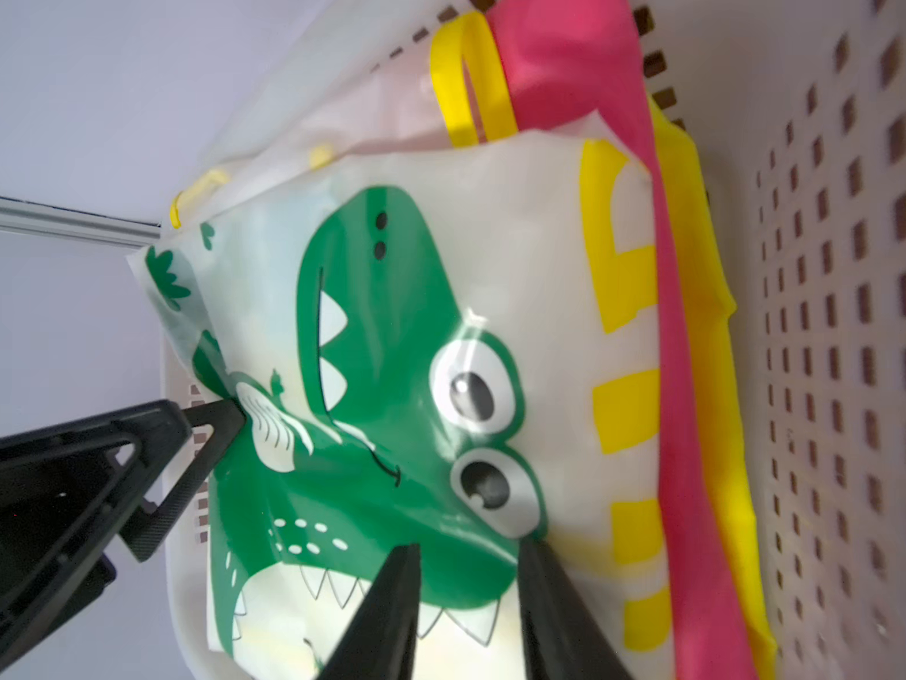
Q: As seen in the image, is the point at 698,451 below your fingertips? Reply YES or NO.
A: NO.
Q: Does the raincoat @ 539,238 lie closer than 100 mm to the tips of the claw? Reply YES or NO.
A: YES.
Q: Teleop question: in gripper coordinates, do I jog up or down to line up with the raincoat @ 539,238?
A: Up.
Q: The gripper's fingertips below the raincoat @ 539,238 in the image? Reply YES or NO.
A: YES.
